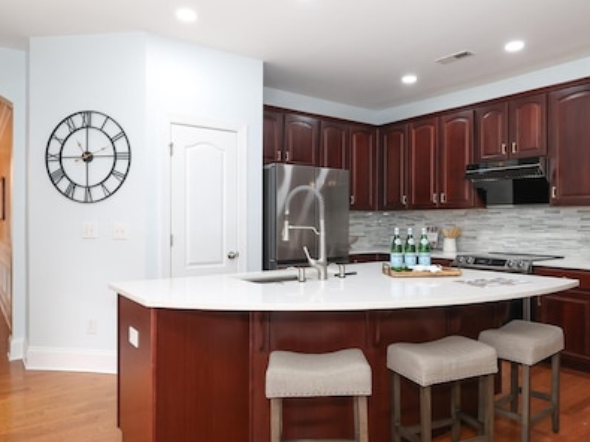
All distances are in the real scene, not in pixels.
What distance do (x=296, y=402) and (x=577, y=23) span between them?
3.12m

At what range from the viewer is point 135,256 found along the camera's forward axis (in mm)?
3509

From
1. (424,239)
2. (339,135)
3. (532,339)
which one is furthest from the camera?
(339,135)

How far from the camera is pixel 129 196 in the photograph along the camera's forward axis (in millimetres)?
3533

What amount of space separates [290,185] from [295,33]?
4.34 ft

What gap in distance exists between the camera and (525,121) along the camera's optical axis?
3957mm

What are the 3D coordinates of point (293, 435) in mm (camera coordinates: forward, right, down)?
(2162, -3, 1027)

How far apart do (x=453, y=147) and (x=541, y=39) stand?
1387mm

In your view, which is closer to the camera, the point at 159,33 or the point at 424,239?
the point at 424,239

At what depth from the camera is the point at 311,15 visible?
121 inches

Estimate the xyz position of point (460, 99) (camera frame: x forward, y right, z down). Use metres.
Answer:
(4.77, 1.78, -1.30)

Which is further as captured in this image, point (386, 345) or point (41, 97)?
point (41, 97)

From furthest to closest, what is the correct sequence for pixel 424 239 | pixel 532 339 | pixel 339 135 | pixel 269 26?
1. pixel 339 135
2. pixel 269 26
3. pixel 424 239
4. pixel 532 339

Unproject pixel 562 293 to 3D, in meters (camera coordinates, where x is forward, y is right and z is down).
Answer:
(3.41, 2.09, 0.57)

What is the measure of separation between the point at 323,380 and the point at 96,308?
2.44 m

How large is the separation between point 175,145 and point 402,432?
2629mm

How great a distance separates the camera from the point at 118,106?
3.57m

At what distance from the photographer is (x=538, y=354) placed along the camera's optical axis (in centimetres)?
222

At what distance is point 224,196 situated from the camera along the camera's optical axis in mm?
3873

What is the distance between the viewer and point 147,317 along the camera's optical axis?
1.98 metres

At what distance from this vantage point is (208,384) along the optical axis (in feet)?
6.77

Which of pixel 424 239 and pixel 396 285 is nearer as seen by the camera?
pixel 396 285

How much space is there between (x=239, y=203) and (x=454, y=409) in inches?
94.4
